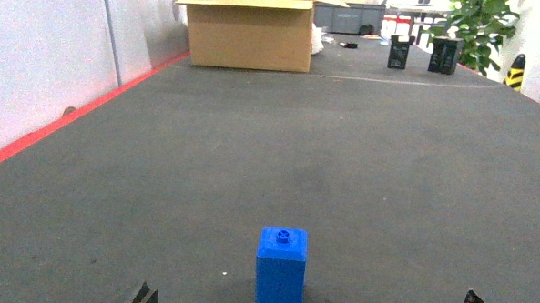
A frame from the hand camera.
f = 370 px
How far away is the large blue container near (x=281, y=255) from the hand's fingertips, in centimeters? About 22.8cm.
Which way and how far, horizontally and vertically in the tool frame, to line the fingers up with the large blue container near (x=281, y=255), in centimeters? Left: 0.6cm, then down: 13.7cm.
